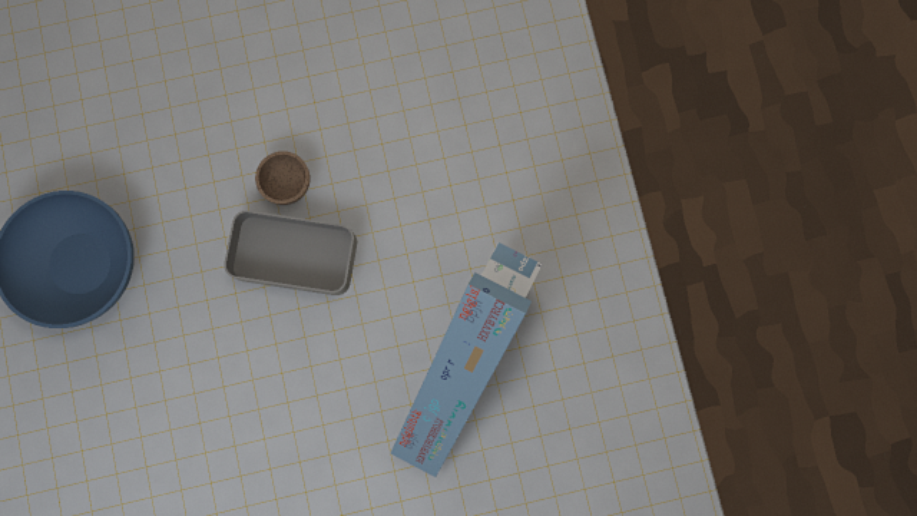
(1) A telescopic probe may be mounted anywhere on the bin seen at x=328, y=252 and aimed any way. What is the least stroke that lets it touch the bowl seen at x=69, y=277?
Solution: 3.5in
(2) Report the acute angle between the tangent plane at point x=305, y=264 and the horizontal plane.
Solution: 0°
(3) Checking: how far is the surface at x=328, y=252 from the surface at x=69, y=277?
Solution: 10.6in
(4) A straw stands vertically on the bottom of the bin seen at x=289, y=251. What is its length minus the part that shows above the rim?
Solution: 1.0in
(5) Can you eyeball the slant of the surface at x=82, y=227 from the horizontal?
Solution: 27°
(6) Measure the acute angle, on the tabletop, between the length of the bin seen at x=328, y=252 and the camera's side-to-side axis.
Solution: 9°
